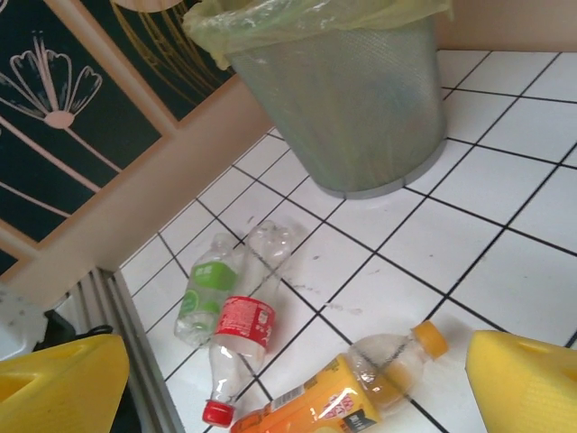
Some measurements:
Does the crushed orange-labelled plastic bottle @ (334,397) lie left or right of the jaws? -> Right.
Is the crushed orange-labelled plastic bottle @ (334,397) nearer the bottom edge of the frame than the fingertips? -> Yes.
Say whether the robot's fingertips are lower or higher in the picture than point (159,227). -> Lower.
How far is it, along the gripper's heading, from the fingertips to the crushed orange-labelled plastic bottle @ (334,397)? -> 5 inches.
